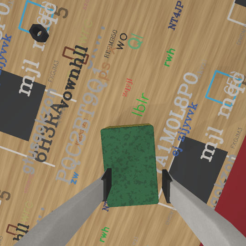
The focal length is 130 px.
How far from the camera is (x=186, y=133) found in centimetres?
19.6

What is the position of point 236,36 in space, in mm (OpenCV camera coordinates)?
(164, -125, 180)

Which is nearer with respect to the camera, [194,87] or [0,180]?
[194,87]

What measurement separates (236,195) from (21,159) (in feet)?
4.14

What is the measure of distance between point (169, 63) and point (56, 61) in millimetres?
167

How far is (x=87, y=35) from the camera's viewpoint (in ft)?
0.66

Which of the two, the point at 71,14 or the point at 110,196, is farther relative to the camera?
the point at 71,14

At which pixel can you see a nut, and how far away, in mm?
(35, 32), 206 mm

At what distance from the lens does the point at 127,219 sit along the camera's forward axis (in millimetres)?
214

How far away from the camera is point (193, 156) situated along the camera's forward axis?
7.74 inches

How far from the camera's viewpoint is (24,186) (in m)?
0.23

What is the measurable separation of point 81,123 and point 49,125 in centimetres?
4.8

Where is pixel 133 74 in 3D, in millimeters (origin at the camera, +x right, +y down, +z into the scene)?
(16, -72, 199)

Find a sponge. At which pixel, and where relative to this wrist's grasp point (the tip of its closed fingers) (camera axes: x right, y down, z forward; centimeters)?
(131, 164), offset (-0.7, -1.5, 0.5)

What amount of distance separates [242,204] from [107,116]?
4.161ft

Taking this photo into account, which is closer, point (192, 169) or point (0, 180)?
point (192, 169)

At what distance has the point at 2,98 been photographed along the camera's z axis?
222mm

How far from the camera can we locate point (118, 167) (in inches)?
6.67

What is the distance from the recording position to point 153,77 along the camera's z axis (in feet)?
0.64
